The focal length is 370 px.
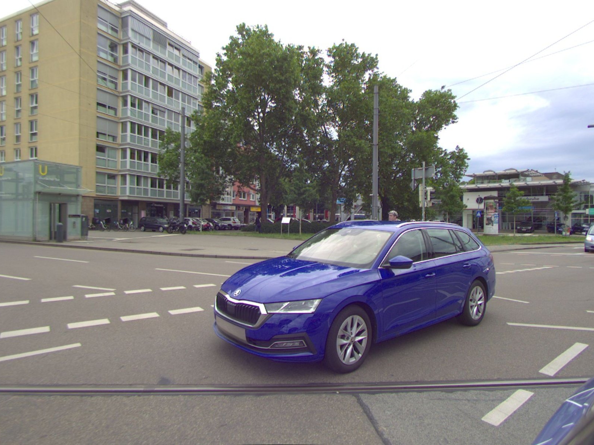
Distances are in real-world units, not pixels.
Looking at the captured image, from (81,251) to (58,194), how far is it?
741cm

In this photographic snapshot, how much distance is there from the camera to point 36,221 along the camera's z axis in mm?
19061

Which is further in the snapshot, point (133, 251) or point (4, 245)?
point (4, 245)

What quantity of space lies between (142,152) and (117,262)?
3171cm

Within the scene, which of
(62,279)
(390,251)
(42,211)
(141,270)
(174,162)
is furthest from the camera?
(174,162)

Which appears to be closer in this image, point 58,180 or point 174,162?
point 58,180

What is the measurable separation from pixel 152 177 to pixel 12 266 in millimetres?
34867

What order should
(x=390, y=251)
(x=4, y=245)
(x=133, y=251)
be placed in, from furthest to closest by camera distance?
(x=4, y=245) > (x=133, y=251) > (x=390, y=251)

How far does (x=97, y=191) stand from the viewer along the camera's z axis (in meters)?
36.6

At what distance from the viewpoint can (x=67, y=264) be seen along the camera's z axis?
35.3 feet

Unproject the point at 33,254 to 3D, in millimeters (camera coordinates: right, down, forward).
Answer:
(-9841, 1155, 13346)

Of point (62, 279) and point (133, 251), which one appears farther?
point (133, 251)

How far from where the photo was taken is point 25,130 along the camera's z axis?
37.9 meters

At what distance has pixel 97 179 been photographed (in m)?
36.6

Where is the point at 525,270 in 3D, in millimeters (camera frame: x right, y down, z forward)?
(7121, 1436, 11830)

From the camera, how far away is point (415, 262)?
446 centimetres

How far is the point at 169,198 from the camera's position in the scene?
43.7 metres

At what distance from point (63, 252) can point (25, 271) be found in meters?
5.95

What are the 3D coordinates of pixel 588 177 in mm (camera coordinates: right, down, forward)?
(39375, -5859, 51604)

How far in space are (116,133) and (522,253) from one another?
124 feet

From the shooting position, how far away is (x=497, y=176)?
247ft

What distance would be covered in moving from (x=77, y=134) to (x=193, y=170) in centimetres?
1194

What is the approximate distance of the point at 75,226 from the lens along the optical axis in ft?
69.6
